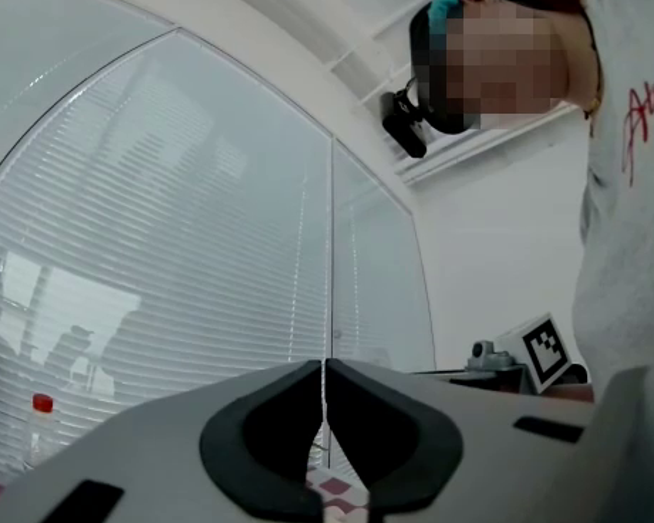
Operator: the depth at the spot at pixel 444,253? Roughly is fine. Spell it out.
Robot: Sixty-eight inches
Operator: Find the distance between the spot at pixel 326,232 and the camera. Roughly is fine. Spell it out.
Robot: Thirty-seven inches
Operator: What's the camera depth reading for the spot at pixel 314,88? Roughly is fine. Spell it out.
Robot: Fifty-three inches
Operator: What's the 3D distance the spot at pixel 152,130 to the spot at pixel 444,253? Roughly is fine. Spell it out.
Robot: Seventy-nine inches
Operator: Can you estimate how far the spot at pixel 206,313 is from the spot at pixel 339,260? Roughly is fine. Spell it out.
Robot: Twenty-three inches
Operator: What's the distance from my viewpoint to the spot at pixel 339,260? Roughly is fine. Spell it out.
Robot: Thirty-seven inches
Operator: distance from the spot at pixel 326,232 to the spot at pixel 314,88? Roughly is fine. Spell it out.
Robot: Forty-eight inches
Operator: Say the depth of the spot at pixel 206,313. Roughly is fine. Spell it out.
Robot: Twenty inches
